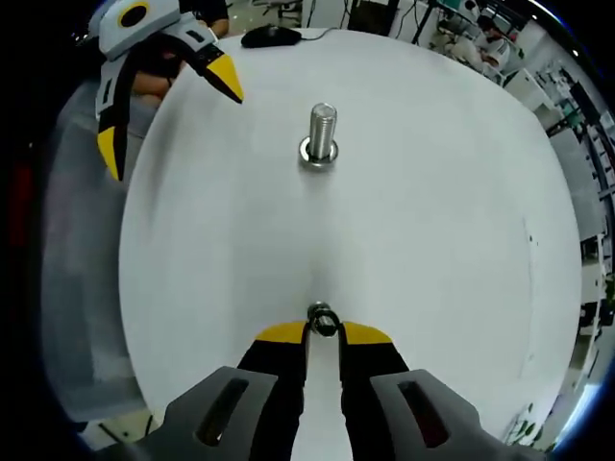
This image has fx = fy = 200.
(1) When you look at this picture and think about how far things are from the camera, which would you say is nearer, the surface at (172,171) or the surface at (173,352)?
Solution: The surface at (173,352)
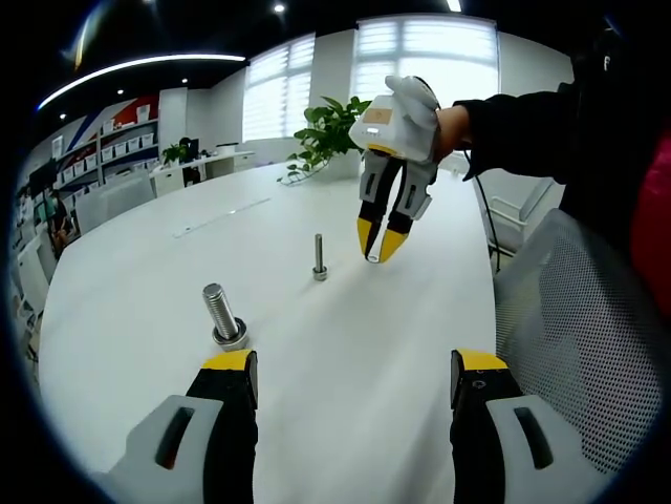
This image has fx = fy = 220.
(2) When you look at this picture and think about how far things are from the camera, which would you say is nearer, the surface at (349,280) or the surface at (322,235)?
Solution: The surface at (349,280)
